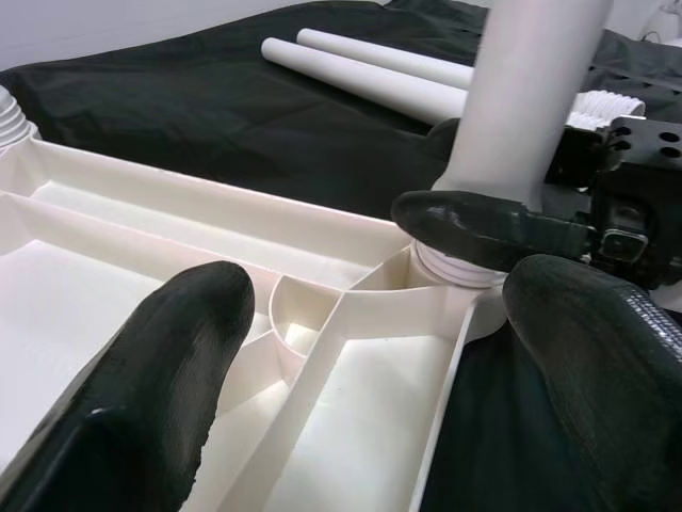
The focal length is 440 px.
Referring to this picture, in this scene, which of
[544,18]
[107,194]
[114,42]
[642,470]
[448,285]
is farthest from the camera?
[114,42]

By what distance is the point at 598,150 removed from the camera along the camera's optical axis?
0.565ft

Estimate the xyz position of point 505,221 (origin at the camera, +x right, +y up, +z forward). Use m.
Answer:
(0.055, 0.012, 0.150)

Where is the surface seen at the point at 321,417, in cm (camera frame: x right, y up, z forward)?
(-1.0, -6.6, 17.5)

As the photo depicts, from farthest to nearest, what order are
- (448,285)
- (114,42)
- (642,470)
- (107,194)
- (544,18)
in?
(114,42), (107,194), (448,285), (544,18), (642,470)

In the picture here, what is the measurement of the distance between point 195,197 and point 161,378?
220 mm

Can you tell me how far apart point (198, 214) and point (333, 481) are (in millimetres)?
180

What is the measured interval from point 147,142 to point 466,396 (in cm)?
33.6

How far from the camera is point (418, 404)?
6.92 inches

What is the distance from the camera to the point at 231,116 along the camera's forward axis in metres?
0.413

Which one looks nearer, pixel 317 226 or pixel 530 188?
pixel 530 188

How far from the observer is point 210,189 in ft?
0.841

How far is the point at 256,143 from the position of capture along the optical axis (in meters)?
0.373

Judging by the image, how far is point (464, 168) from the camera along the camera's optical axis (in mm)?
178

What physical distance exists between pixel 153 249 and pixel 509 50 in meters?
0.197

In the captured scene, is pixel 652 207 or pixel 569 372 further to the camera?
pixel 652 207

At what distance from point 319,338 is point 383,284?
0.151ft

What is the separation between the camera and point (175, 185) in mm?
265

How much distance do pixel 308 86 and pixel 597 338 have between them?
44.6 cm

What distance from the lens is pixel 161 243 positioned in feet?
0.772

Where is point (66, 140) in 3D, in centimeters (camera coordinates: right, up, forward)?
(-24.6, 10.1, 38.1)

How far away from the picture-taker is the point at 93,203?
0.965ft

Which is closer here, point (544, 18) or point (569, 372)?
point (569, 372)
